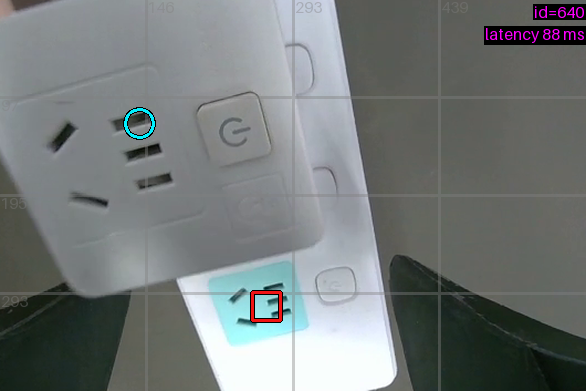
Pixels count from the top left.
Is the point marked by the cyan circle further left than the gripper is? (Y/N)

Y.

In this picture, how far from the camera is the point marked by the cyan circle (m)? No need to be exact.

Roughly 0.08 meters.

